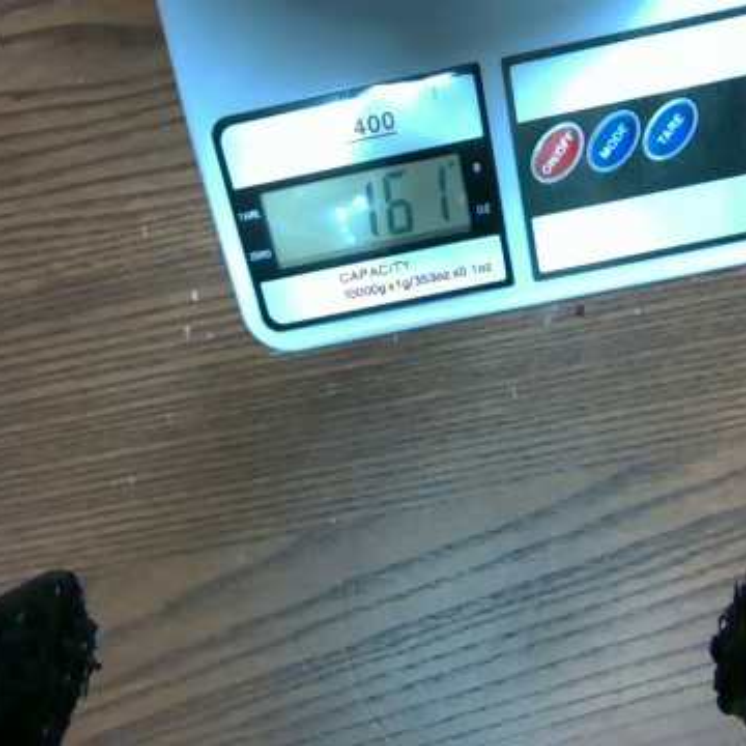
### The location of the scale located at (481, 156): how do I move the display located at (361, 214) there, using the camera's left/right, up/down and forward/back?
(1) right: 3.1 cm; up: 1.4 cm; back: 0.4 cm
(2) left: 3.1 cm; up: 1.4 cm; back: 0.4 cm
(1) right: 3.1 cm; up: 1.4 cm; back: 0.4 cm

### Is the width of the display greater than 0.9 cm?
(1) Yes
(2) No
(1) Yes

